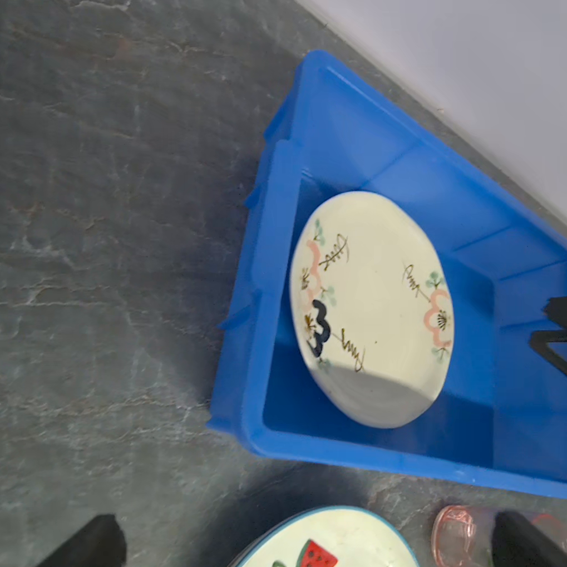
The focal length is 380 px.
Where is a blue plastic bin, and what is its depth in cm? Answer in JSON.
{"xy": [506, 430], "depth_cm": 42.0}
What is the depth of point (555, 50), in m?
0.435
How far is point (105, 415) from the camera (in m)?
0.238
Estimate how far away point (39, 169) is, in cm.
24.1
